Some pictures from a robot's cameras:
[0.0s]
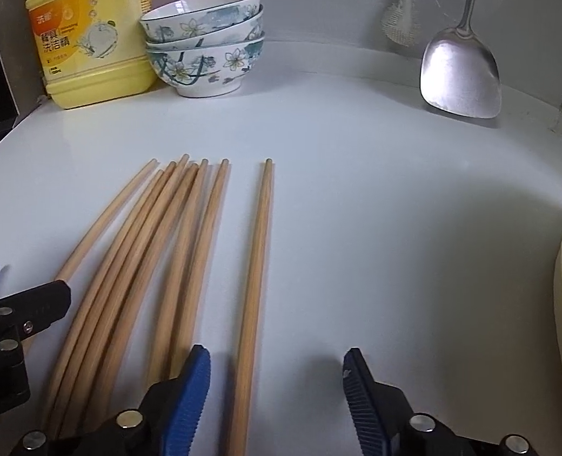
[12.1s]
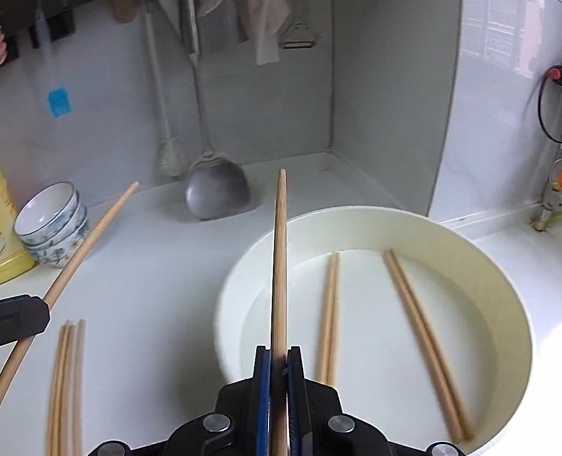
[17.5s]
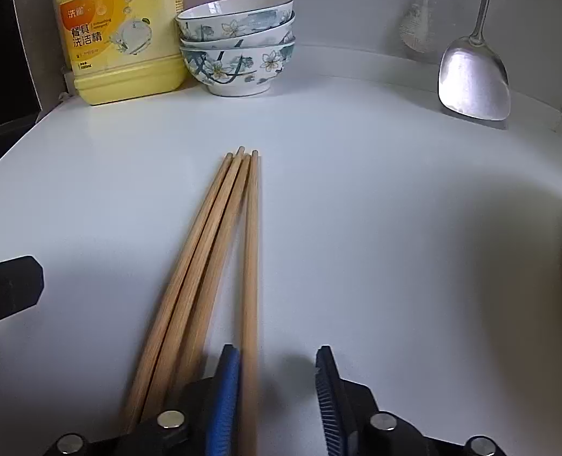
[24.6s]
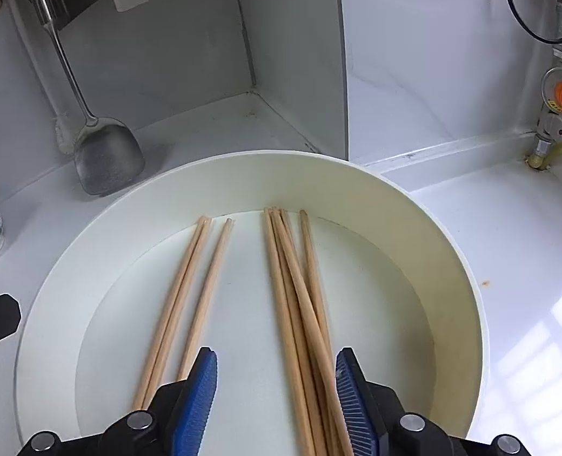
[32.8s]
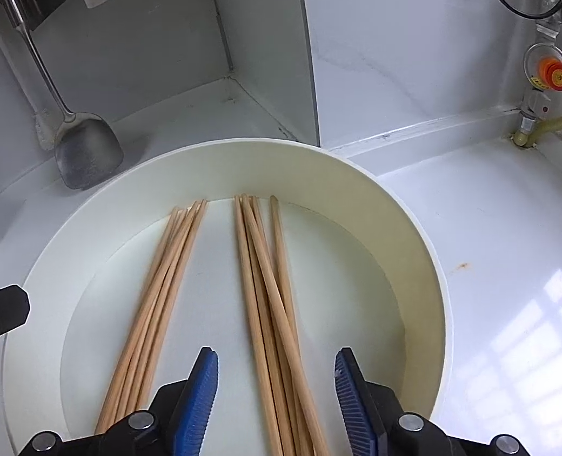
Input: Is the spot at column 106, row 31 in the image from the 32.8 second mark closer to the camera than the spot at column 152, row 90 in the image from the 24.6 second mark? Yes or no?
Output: yes
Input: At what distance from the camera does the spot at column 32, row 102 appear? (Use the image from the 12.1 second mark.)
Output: approx. 37.5 cm
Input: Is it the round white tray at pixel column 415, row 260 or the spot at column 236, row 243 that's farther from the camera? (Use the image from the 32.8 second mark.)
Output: the spot at column 236, row 243
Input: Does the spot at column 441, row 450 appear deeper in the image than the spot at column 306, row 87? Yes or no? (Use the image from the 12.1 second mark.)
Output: no
